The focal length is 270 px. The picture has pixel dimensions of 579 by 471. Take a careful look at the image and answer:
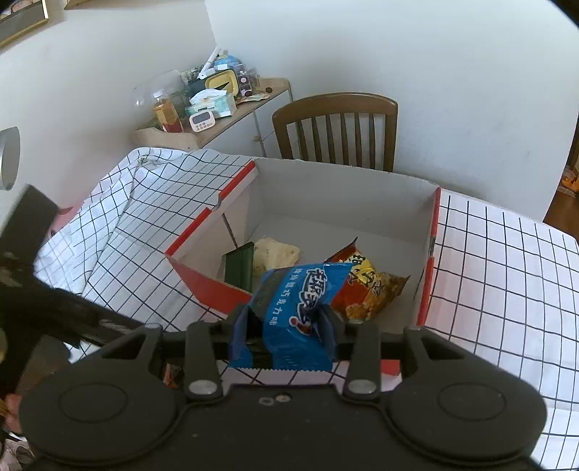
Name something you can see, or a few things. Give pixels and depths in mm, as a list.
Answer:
- dark green pack (240, 268): 357 mm
- checked cloth (506, 261): 310 mm
- wooden chair (344, 104): 838 mm
- red-and-yellow packet (365, 286): 275 mm
- red cardboard box (213, 288): 273 mm
- blue snack packet (300, 300): 125 mm

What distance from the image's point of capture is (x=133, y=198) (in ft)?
2.064

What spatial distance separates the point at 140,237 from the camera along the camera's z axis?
509 mm

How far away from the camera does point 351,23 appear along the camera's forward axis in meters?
0.729

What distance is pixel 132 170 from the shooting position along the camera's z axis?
65.4 centimetres

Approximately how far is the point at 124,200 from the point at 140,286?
1.068 feet

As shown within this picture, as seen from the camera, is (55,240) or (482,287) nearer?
(482,287)

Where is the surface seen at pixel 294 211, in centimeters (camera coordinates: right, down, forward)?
(1.7, -5.9, 44.4)

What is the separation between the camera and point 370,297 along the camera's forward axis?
271 millimetres

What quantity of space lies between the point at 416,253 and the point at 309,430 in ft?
1.201

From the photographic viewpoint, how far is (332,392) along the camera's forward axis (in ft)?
0.183

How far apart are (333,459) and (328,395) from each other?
0.74 inches

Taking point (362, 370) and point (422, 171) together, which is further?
point (422, 171)

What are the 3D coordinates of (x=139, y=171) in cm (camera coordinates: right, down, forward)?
(-41.1, -21.6, 66.6)

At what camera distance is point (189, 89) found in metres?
0.859

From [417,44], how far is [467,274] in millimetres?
880

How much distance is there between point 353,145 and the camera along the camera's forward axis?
0.968 meters

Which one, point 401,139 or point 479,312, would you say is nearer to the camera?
point 479,312
